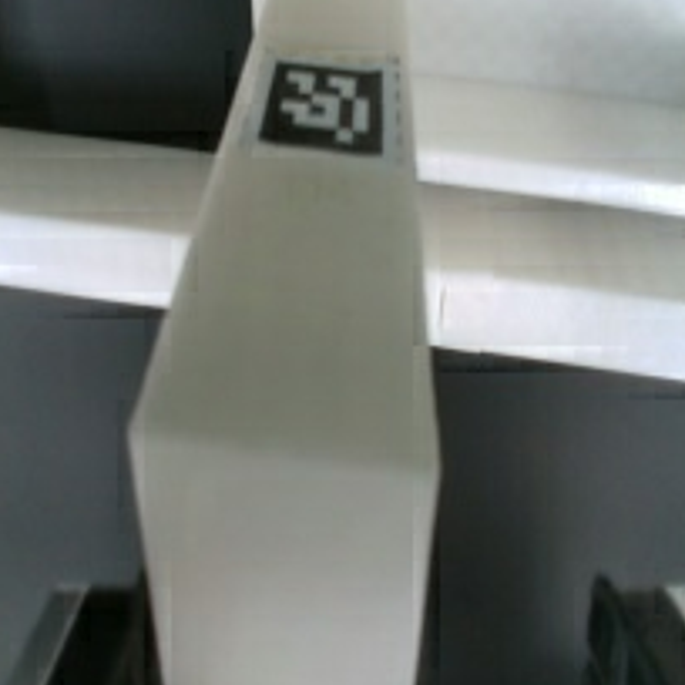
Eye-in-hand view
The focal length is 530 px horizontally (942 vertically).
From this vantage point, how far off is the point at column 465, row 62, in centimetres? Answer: About 18 cm.
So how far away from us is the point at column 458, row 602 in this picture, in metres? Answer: It's roughly 0.32 m from the lens.
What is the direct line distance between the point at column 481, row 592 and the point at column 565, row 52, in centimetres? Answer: Estimated: 20 cm.
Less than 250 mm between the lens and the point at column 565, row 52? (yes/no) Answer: Yes
